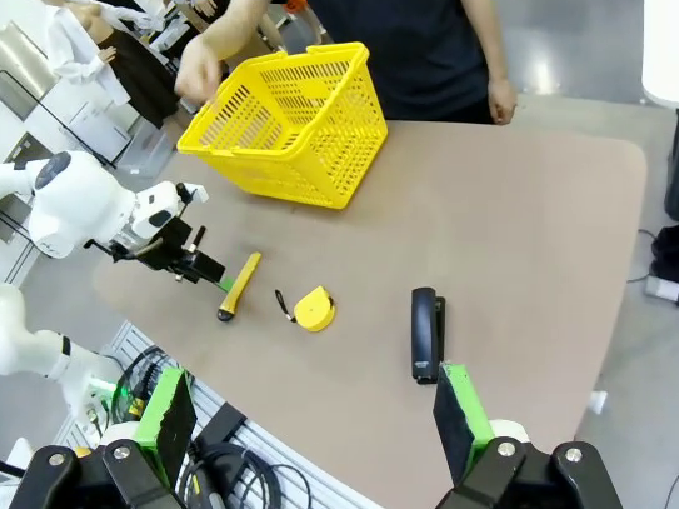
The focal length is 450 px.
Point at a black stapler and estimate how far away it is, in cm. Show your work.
Pixel: (425, 332)
Edges: (428, 288), (428, 384)
Size in pixels = 384 - 288 = 96 px
Actual size ~ 11.9 cm
Distance from the camera = focal length * actual size / size in pixels = 450 * 11.9 / 96 = 55.8 cm
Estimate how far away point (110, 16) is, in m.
2.25
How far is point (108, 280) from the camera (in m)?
1.11
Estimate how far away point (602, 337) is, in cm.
44.1
